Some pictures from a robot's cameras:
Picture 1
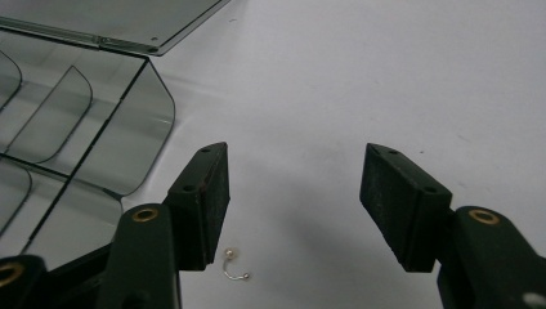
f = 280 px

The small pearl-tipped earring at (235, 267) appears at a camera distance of 0.130 m.
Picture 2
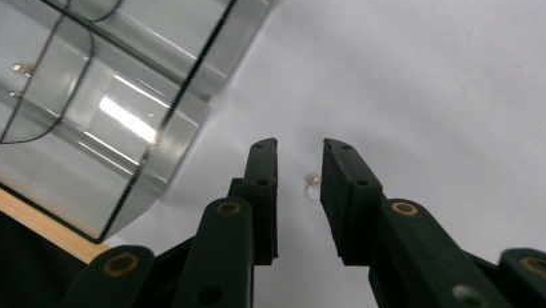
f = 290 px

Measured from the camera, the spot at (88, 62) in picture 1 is 0.192 m away.
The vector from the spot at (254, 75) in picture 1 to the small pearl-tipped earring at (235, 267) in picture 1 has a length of 0.113 m.
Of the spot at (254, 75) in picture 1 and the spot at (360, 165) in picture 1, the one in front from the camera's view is the spot at (360, 165) in picture 1.
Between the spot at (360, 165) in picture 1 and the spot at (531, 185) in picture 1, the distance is 0.082 m.
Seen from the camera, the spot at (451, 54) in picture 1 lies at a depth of 0.173 m.
